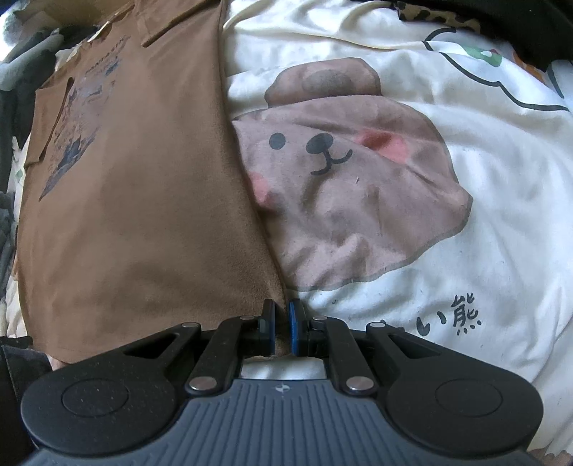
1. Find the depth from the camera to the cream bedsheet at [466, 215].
12.2 cm
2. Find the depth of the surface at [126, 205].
19.9 cm
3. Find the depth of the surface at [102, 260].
20.5 cm
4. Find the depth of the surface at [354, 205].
14.7 cm
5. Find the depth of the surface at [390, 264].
14.4 cm
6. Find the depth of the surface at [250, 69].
19.3 cm
